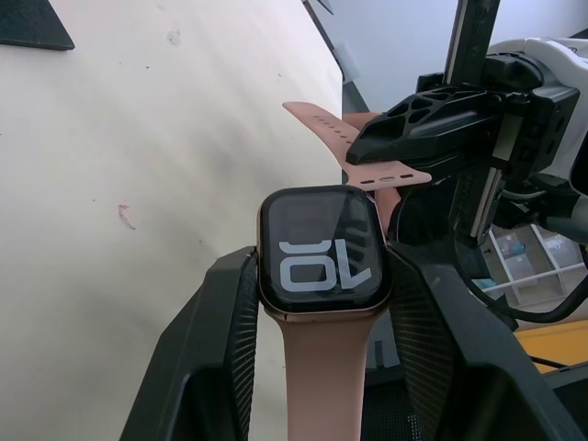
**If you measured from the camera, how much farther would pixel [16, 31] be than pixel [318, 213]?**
Something like 28 mm.

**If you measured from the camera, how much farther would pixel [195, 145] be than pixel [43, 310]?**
Something like 92 mm.

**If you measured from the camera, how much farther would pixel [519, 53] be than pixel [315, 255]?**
Something like 59 mm.

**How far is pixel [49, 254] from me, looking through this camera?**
I'd say 111 mm.

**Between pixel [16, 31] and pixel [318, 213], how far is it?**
Around 128 mm.

